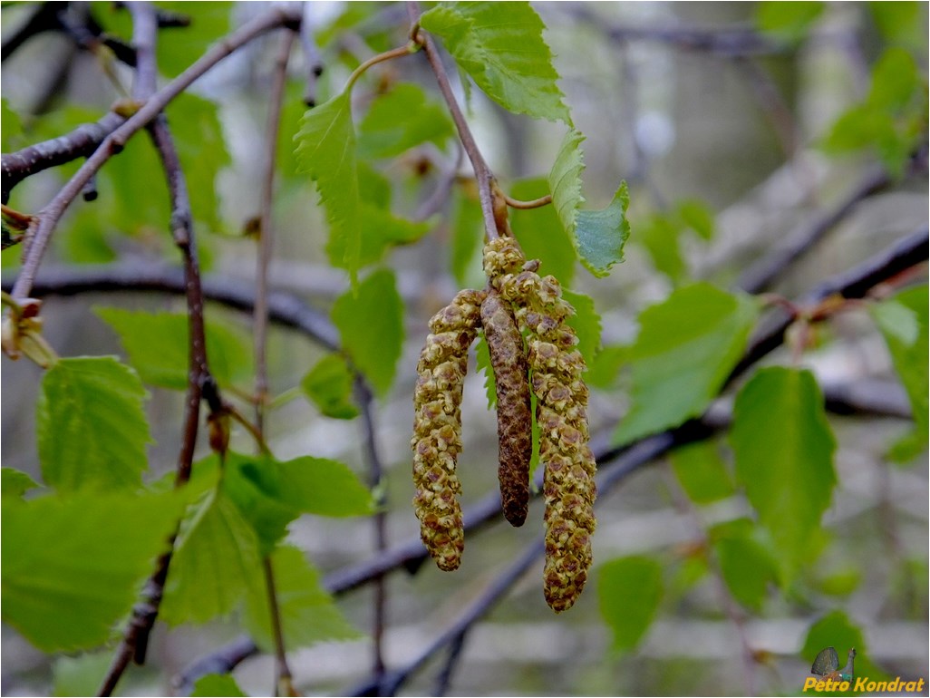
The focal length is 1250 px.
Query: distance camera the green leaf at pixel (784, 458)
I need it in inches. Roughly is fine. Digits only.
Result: 8
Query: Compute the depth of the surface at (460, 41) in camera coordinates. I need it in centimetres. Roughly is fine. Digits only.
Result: 14
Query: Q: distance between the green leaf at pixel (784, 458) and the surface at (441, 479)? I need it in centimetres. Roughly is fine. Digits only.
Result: 10
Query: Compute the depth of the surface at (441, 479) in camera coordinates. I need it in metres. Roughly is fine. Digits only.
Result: 0.12
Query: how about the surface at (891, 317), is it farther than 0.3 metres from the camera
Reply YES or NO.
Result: NO
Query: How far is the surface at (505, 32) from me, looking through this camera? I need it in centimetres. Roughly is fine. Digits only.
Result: 14
